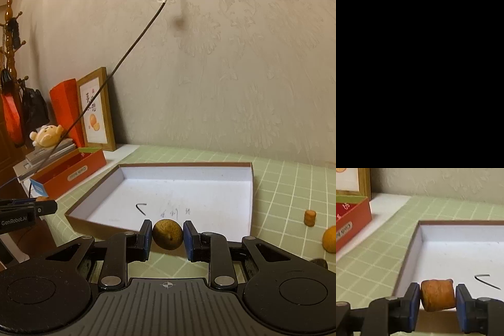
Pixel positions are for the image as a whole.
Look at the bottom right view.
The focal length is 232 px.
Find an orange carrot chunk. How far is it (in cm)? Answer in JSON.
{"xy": [437, 294], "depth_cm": 14.1}
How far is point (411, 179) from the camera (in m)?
0.661
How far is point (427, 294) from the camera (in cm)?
14.1
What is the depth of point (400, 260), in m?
0.395
